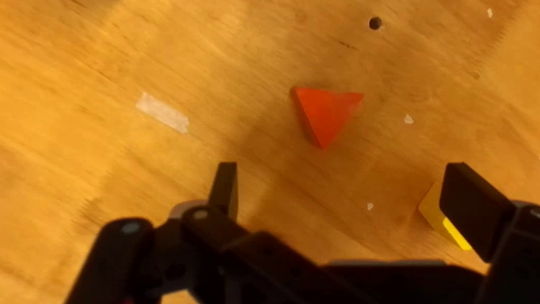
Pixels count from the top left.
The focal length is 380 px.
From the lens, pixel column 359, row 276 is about 9 centimetres away.
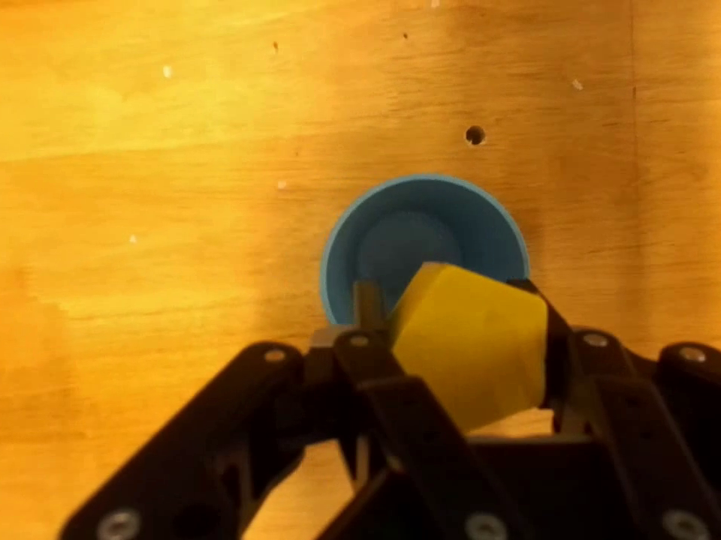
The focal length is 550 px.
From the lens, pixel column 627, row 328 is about 30 centimetres away.
